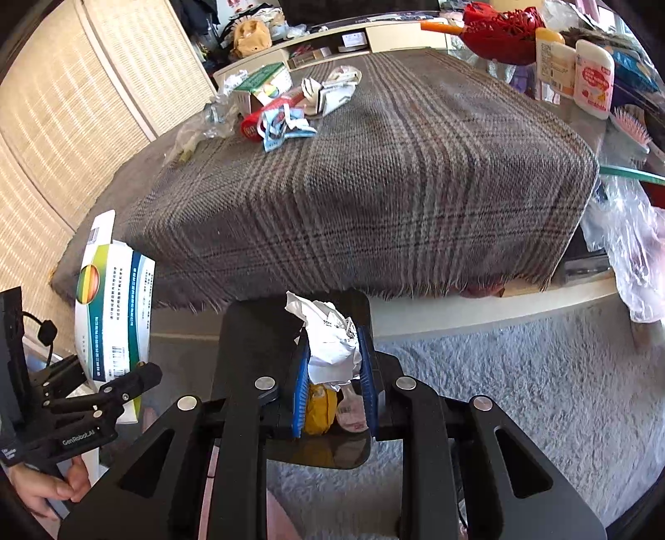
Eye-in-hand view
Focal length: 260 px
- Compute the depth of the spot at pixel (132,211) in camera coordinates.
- 25.5 centimeters.
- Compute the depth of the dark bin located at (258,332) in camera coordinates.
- 28.8 centimeters.
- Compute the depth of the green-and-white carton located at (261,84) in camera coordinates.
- 22.0 centimeters.
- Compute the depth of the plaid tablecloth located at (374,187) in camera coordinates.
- 15.4 centimeters.
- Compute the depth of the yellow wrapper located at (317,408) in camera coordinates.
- 37.0 centimeters.
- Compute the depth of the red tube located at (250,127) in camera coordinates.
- 21.3 centimeters.
